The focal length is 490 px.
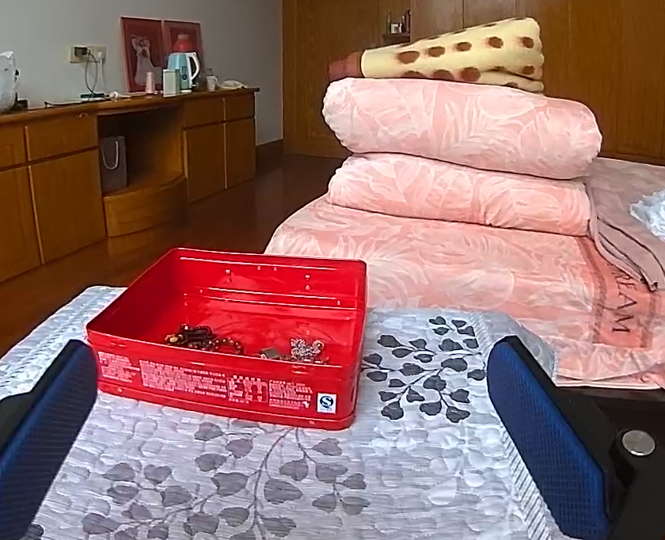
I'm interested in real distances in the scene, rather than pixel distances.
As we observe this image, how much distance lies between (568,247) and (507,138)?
272 mm

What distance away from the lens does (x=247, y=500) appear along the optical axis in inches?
12.94

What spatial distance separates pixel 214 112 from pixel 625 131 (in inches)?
110.88

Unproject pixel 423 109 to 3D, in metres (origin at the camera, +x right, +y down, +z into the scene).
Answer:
(0.207, -0.349, 1.025)

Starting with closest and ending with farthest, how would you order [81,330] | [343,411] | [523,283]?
[343,411]
[81,330]
[523,283]

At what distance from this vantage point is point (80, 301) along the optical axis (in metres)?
0.59

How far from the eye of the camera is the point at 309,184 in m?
3.31

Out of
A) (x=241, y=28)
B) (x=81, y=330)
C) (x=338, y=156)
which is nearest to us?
(x=81, y=330)

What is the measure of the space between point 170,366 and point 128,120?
2.33 m

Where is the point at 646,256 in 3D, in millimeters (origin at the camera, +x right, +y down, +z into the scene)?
(636, -6, 839)

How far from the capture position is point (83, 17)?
2058mm

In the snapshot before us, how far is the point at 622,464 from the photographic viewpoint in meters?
0.07

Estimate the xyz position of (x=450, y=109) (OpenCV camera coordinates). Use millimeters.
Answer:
(265, -345, 1009)

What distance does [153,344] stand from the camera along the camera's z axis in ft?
1.29

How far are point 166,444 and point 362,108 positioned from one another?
0.89 m

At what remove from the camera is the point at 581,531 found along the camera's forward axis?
7.1 centimetres

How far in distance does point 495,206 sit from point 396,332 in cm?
60.5

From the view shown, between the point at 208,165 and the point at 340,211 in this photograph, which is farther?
the point at 208,165

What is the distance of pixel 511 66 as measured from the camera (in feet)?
3.31

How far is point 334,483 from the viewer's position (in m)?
0.35

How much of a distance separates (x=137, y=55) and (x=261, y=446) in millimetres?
2767

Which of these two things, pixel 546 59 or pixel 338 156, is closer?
pixel 546 59

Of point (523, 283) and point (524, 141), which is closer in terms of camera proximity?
point (523, 283)
